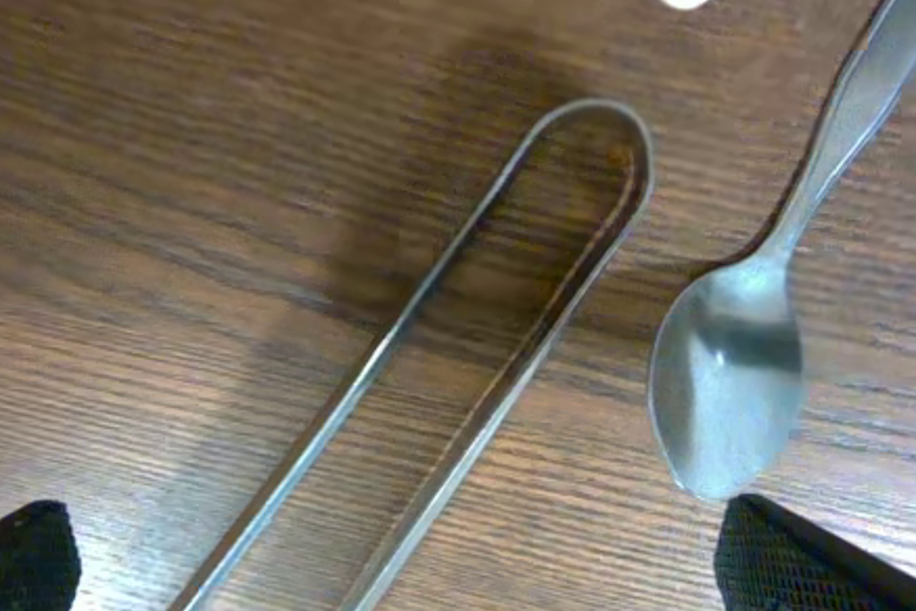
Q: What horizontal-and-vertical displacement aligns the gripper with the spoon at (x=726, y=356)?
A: 0.061 m to the right, 0.007 m up
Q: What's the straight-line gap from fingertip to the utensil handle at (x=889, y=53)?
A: 0.114 m
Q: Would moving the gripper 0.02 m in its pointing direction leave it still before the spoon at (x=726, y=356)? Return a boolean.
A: True
